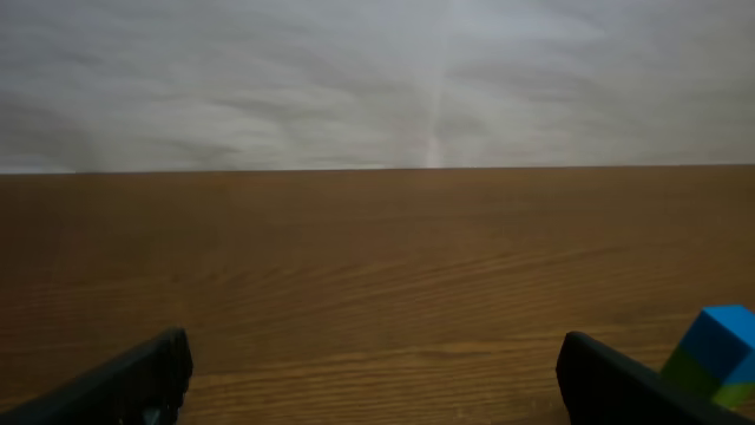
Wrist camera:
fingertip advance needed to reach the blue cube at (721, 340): 0.074 meters
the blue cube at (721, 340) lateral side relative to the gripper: right
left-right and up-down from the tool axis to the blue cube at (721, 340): 0.162 meters to the right and 0.059 meters down
